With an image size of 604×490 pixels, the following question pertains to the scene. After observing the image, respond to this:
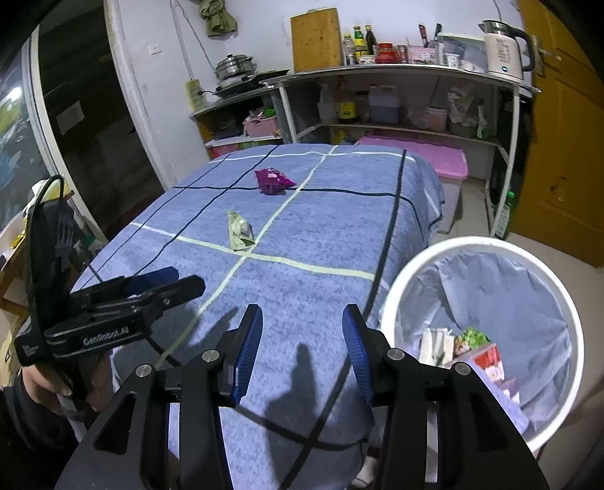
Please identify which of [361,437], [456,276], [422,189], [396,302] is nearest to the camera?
[361,437]

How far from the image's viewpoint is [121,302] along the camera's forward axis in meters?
0.12

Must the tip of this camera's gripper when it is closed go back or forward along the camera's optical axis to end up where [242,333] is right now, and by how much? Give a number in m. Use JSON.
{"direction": "back", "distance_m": 0.037}

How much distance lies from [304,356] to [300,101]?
1.21 metres

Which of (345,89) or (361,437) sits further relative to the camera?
(345,89)

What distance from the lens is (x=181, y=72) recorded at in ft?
3.29

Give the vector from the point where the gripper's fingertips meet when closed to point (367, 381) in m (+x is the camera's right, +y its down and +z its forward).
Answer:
(0.023, 0.009, -0.058)

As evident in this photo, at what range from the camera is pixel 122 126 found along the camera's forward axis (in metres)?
2.11

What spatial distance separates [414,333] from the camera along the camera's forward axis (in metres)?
0.27

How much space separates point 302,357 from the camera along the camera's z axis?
0.568 feet

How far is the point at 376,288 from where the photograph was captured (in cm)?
20.7

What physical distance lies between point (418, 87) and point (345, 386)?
4.410 feet

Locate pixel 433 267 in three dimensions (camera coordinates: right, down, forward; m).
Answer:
(0.146, 0.014, 0.226)

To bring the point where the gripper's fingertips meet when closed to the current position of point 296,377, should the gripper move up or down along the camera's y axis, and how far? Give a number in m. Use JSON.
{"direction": "down", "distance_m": 0.059}

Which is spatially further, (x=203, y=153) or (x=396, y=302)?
(x=203, y=153)

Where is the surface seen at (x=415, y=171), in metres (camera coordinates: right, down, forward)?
(0.212, -0.151, 0.371)

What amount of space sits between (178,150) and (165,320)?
1.41m

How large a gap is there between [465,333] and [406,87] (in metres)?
1.22

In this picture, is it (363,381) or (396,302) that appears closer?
(363,381)

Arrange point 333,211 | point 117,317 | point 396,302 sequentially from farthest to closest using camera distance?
point 333,211
point 396,302
point 117,317

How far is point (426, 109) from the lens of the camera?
2.731 ft

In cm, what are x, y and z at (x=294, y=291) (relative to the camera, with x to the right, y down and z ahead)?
(-0.6, 3.7, 22.5)

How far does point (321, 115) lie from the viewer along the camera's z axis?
113.2 centimetres

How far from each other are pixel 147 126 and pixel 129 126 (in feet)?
6.83

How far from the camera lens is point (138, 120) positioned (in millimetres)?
1004

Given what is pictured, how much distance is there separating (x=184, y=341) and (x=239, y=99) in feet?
4.01

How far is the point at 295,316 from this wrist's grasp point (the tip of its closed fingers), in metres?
0.08
